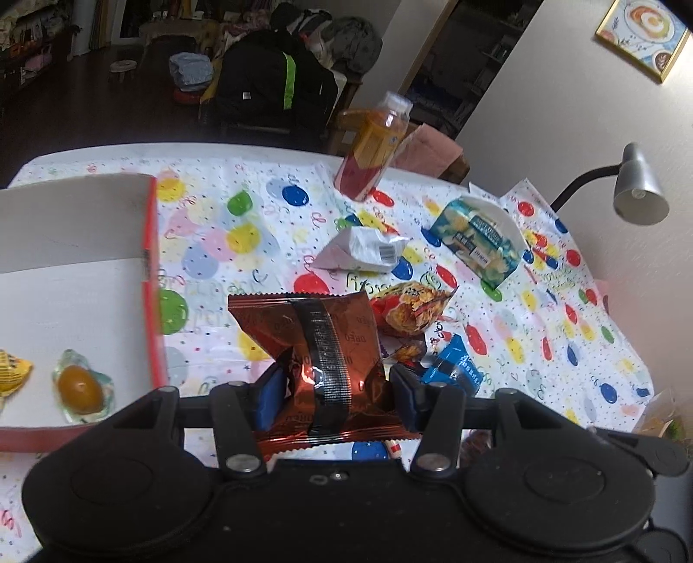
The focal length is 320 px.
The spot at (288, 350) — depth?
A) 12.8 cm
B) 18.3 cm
A
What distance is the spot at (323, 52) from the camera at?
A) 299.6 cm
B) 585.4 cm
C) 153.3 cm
C
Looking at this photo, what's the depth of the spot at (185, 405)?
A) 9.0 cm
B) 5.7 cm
A
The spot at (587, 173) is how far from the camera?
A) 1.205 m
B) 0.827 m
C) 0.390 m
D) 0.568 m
D
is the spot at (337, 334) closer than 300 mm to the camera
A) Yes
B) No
A
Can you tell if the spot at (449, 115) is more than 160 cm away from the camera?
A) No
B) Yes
B
